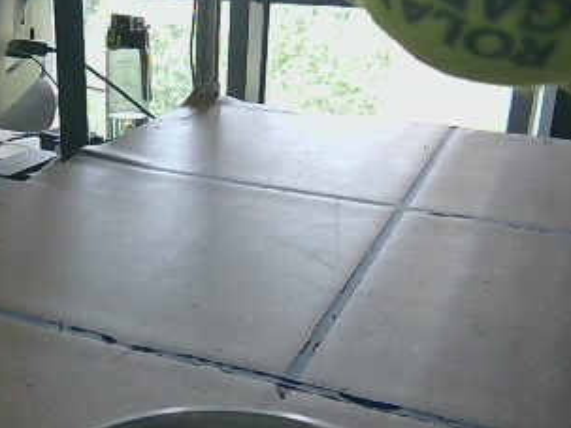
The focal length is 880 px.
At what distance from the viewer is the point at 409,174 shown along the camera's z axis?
42.51 inches

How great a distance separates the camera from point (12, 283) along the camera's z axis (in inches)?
27.96

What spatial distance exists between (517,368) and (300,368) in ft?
0.496

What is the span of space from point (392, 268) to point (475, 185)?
0.294 meters

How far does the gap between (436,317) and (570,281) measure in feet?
0.517

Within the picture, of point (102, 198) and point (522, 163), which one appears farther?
point (522, 163)

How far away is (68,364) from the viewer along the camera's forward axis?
1.936 feet

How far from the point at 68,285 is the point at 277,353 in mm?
198

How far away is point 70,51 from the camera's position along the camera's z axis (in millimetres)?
1194

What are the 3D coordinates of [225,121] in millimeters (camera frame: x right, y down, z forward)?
(-89, -136, 1296)

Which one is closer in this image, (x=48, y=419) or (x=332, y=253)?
(x=48, y=419)

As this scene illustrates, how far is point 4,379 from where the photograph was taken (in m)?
0.564

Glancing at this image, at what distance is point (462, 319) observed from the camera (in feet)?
2.314

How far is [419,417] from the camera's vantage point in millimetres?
567

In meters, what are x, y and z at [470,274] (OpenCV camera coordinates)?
(0.159, 0.053, 0.795)

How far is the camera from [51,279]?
0.720 m

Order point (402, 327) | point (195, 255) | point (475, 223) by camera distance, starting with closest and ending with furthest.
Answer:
point (402, 327), point (195, 255), point (475, 223)

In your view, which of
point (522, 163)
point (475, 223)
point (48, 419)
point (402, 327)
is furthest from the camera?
point (522, 163)

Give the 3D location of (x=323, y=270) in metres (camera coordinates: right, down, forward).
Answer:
(0.032, 0.050, 0.781)

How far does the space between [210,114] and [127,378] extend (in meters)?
0.794

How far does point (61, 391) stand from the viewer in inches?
21.95

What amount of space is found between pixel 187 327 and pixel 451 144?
66.5 cm
